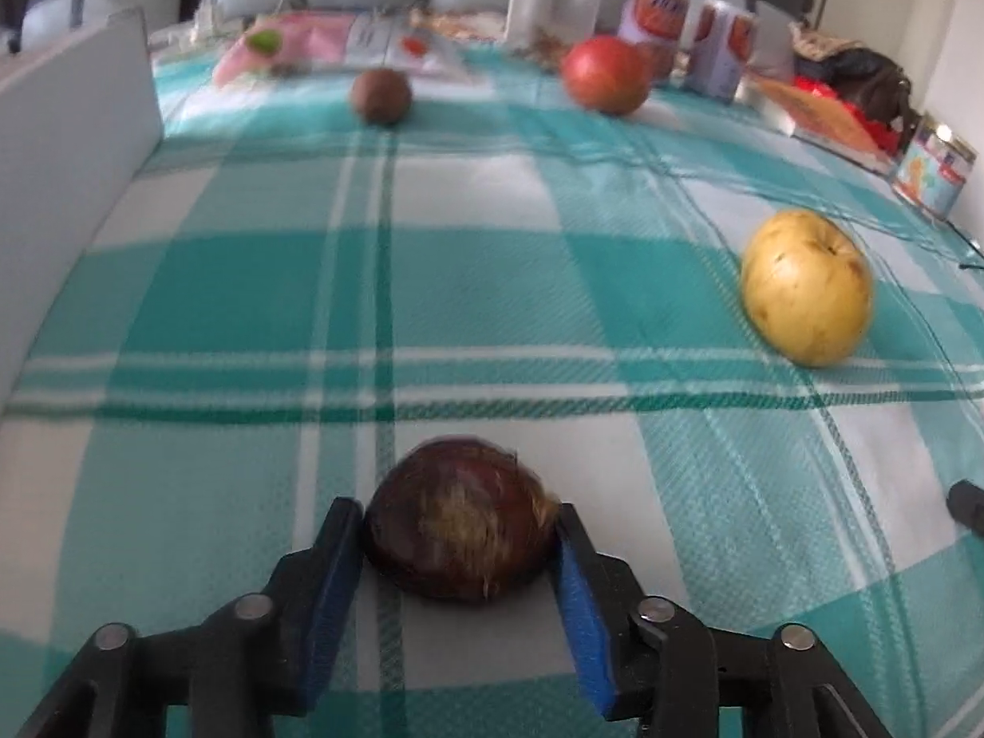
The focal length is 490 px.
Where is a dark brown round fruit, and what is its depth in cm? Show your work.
Position in the image: (460, 518)
Edge pixels: (378, 484), (547, 562)
Size in the image = √((547 − 378)² + (562 − 484)²) = 186 px
Physical size ≈ 4.3 cm
Depth = focal length × physical size ÷ size in the image = 490 × 4.3 ÷ 186 = 11.3 cm
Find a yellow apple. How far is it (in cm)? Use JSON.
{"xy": [807, 286], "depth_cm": 15.1}
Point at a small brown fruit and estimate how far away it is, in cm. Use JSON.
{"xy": [380, 93], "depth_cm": 25.5}
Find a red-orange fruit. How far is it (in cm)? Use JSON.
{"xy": [607, 73], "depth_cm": 28.9}
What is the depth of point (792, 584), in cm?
11.6
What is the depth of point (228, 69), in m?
0.315
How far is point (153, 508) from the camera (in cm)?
12.0
